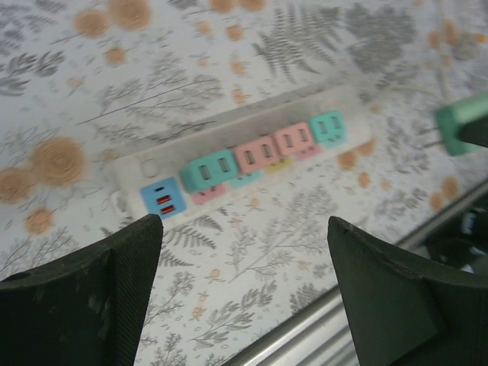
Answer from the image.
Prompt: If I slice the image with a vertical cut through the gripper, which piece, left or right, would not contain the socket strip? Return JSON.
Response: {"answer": "right"}

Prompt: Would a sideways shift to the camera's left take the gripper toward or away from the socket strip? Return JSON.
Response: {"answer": "toward"}

